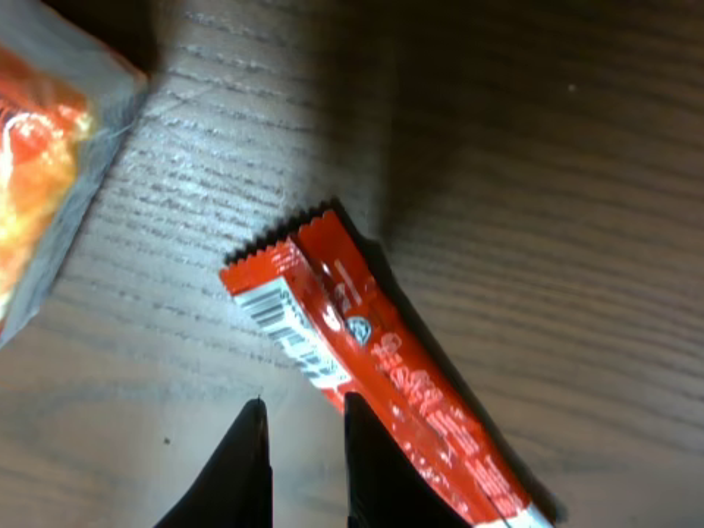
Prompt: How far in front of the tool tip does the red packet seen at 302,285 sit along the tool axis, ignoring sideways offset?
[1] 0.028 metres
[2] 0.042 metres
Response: [1]

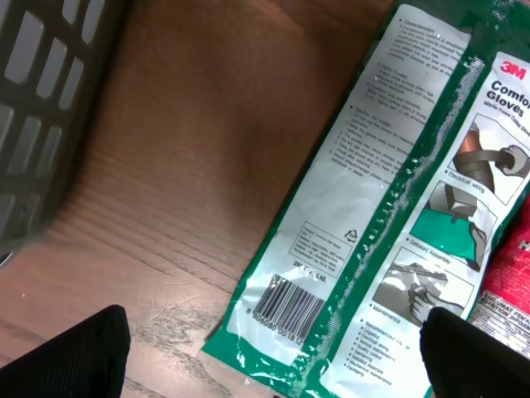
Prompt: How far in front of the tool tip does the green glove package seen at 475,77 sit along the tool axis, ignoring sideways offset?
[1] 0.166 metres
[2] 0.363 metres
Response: [1]

